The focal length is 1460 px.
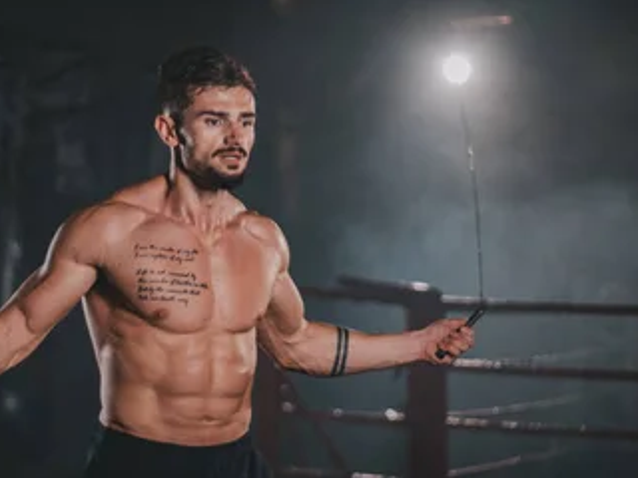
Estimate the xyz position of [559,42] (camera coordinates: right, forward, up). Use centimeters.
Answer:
(244, 1506, 200)

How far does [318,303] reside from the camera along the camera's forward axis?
11629 mm

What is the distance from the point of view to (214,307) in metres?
3.19

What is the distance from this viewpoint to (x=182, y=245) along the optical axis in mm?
3175

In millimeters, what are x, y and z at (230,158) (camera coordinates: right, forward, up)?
(-190, 3117, 173)

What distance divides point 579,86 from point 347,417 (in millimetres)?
8781

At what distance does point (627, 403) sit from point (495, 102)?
3.83 metres

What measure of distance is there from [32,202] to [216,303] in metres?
6.92

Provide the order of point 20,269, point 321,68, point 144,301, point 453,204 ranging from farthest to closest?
point 453,204 → point 321,68 → point 20,269 → point 144,301

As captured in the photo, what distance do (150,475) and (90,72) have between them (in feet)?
25.9

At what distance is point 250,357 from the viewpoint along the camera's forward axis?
10.7ft

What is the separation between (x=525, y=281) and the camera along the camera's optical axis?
14.9 meters

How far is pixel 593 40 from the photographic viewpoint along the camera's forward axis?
49.9 ft

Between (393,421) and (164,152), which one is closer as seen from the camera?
(393,421)

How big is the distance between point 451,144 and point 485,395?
8.42 ft

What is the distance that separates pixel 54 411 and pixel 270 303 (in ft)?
23.4

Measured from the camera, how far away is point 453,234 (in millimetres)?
14345

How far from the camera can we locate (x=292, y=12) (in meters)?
11.9

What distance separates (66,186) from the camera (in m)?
10.3

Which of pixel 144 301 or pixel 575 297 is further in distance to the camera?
pixel 575 297

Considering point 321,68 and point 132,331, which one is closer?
point 132,331

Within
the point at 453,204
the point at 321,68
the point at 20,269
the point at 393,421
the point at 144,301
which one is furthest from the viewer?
the point at 453,204

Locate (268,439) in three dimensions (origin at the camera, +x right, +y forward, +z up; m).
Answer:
(-0.25, 7.21, -0.99)
